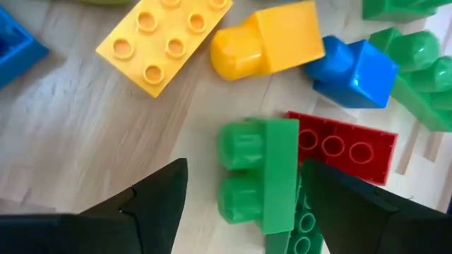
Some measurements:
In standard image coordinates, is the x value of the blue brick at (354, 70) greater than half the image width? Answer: yes
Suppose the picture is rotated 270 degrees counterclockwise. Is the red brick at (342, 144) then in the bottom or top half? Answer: bottom
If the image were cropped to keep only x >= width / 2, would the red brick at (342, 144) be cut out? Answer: no
